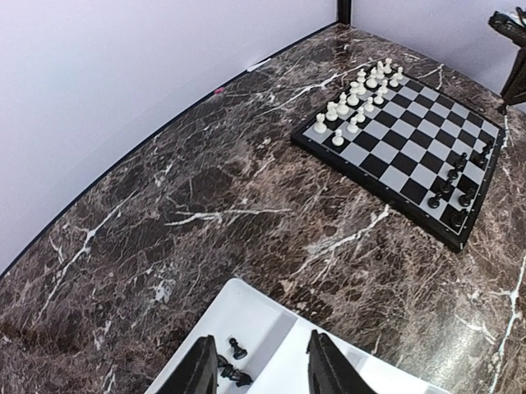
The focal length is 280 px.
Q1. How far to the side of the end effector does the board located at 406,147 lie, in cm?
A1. Something like 21.2 centimeters to the right.

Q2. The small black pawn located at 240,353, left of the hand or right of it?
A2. Easy: left.

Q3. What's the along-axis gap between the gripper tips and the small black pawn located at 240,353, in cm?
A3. That'd be 11.1 centimeters.

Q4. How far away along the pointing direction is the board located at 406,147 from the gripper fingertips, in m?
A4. Approx. 0.300 meters.

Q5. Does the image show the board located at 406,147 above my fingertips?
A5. Yes.

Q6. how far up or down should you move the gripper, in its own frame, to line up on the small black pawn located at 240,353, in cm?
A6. Move the gripper 16.5 centimeters down.

